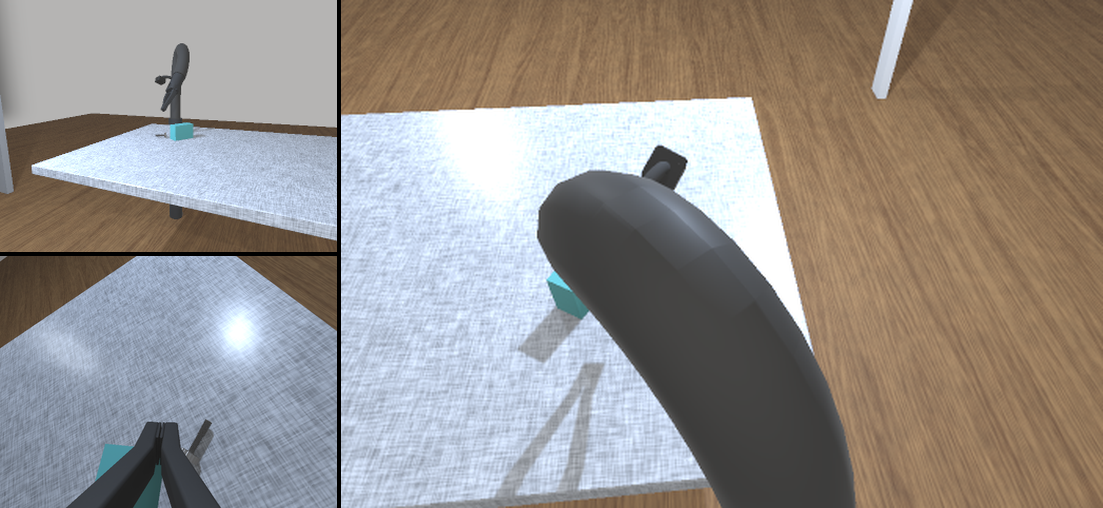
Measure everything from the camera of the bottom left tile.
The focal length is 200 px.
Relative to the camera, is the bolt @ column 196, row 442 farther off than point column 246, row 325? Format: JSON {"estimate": false}
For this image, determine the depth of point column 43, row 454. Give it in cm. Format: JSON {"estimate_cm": 33.3}
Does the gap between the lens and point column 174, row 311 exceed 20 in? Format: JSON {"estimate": false}
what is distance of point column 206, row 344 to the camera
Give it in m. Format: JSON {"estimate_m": 0.304}
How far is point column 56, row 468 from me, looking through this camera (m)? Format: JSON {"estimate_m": 0.309}
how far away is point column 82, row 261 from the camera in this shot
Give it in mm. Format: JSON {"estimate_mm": 2279}
